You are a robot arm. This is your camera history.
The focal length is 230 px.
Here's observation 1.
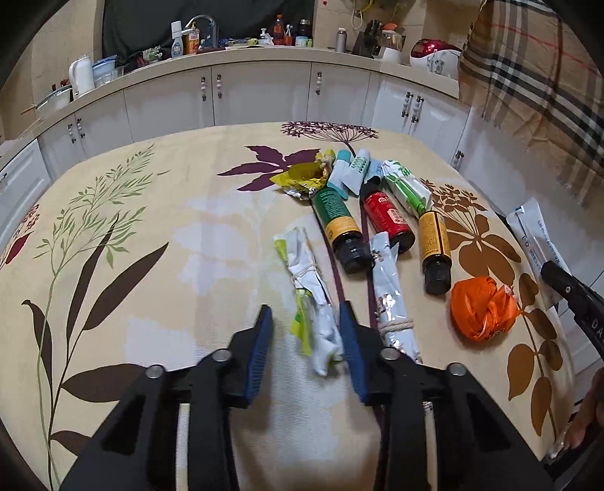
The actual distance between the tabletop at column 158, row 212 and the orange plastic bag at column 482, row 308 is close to 26.0 cm.
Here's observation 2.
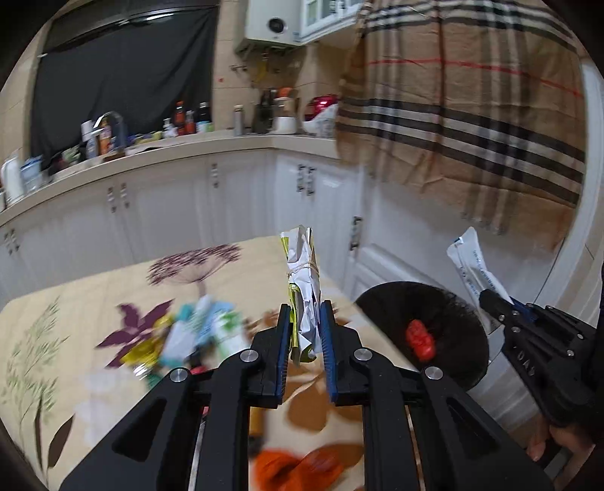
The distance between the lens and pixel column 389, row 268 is 65.2 cm.
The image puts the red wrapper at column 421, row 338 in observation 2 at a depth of 41.8 cm.
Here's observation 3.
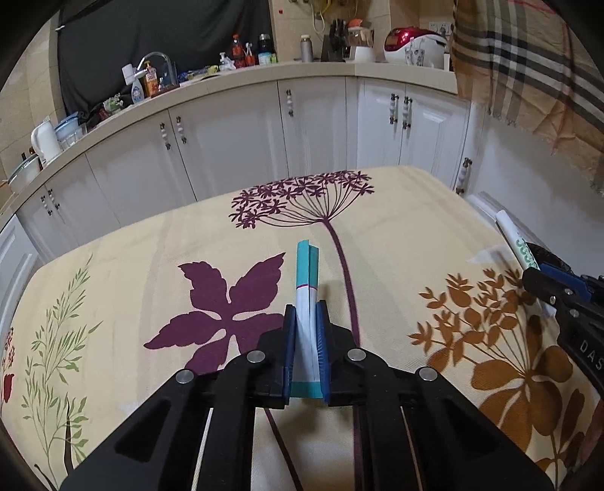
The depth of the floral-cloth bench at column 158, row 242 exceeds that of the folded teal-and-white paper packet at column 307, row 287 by 9.6 cm.
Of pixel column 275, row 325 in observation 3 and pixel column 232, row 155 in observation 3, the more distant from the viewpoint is pixel column 232, row 155 in observation 3.
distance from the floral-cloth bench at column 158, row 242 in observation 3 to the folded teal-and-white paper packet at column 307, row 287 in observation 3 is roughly 19.1 cm
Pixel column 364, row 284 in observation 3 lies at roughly 16.2 cm from the camera.
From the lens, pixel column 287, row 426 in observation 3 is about 9.9 cm away.
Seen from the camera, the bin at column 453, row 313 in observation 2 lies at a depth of 39.8 cm.
